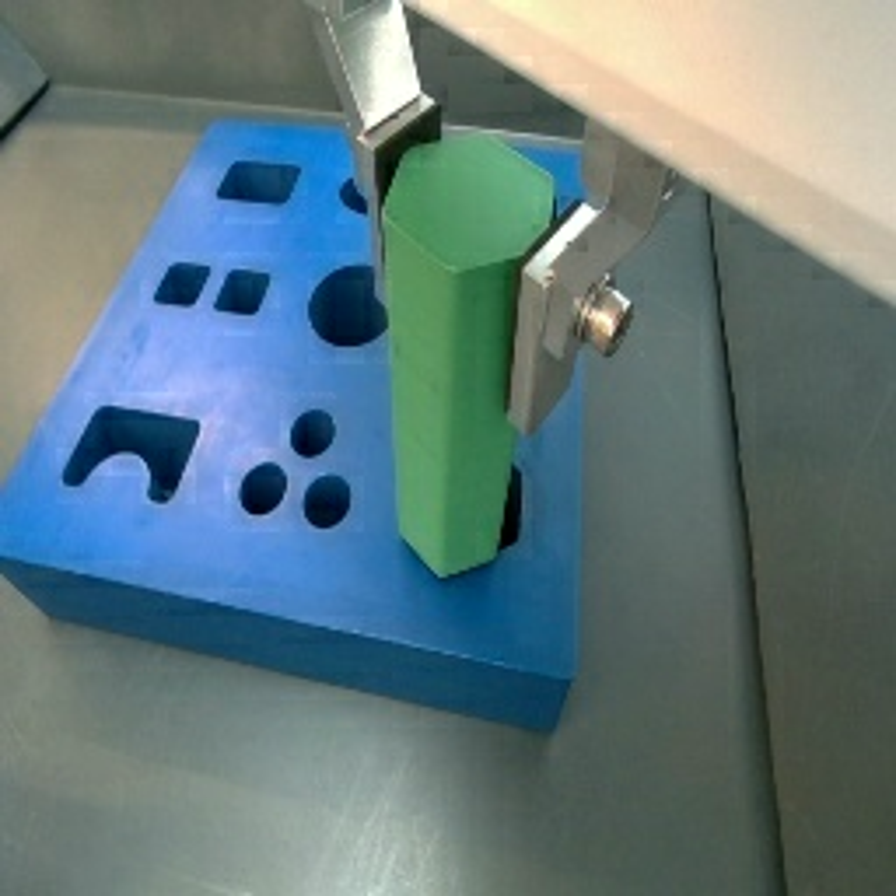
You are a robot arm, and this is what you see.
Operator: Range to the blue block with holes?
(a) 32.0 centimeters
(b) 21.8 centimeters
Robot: b
